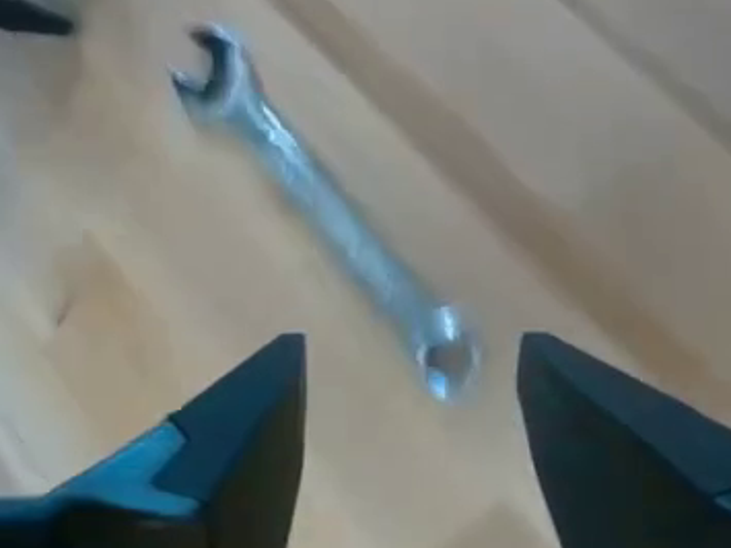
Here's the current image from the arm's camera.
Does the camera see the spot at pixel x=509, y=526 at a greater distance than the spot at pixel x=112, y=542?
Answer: Yep.
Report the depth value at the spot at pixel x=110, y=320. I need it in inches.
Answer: About 7.9 inches.
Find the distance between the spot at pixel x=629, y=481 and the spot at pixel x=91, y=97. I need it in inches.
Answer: About 6.9 inches.
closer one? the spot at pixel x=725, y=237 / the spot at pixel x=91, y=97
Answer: The spot at pixel x=725, y=237.
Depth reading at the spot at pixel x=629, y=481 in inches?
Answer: About 2.9 inches.
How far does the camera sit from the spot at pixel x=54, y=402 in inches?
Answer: About 8.5 inches.
